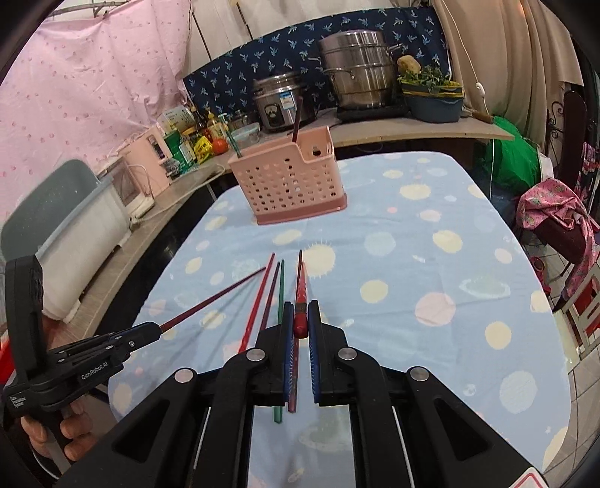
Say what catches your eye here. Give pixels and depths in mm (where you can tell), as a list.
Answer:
- steel steamer pot (356, 71): 606 mm
- bright red chopstick (300, 296)
- pink perforated utensil holder (290, 180): 386 mm
- light blue spotted cloth (431, 262): 268 mm

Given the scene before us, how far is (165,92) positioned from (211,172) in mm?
740

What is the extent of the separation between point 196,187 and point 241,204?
16.1 centimetres

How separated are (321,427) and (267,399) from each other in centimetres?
16.5

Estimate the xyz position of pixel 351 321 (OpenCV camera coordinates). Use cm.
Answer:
(5.6, 7.9, 25.2)

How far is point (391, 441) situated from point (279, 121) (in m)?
1.022

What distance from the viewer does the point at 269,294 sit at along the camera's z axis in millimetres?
320

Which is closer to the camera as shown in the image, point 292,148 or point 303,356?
point 303,356

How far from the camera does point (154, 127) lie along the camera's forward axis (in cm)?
62.3

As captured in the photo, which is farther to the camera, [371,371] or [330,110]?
[330,110]

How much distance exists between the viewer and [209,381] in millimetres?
66

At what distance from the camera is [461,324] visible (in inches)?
7.80

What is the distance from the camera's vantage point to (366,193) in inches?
17.00

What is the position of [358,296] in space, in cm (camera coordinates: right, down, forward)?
(6.8, 5.4, 27.3)

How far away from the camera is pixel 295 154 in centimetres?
35.1

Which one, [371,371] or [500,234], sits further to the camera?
[500,234]

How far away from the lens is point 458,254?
0.860ft

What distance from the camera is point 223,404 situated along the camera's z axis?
51 millimetres
